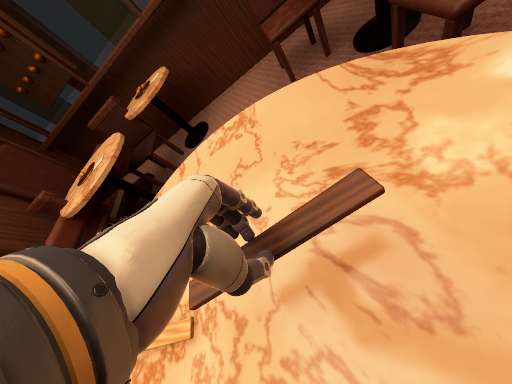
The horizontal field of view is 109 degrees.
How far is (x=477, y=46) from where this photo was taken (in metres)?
0.28

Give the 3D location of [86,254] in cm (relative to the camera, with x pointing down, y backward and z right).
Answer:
(2.1, -6.2, -5.7)

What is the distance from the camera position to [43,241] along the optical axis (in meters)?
1.61

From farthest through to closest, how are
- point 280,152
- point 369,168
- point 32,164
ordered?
point 32,164, point 280,152, point 369,168

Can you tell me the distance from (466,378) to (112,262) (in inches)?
11.58

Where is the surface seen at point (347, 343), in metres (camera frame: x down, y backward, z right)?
(0.179, -0.218, 0.108)

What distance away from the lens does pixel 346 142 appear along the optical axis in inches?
13.13

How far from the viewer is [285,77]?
1.95 metres

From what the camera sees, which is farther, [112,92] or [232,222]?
[112,92]

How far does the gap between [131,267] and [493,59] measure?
0.48 m

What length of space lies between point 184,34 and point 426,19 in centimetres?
225.3

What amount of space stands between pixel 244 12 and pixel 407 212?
2.75 meters

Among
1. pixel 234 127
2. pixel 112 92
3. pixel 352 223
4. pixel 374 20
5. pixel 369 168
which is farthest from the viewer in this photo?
pixel 112 92

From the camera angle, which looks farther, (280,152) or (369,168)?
(280,152)

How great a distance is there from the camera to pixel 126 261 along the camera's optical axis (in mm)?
64

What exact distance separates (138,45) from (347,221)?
9.597ft

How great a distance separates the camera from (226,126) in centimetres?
60.4

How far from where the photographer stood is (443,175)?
0.24 meters

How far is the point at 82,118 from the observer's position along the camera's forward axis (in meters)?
2.61

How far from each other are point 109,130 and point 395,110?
8.792 feet

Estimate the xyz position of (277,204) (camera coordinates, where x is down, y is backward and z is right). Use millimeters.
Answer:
(24, -359, 42)

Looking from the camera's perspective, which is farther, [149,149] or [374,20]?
[149,149]

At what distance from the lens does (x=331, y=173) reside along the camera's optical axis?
0.32 meters
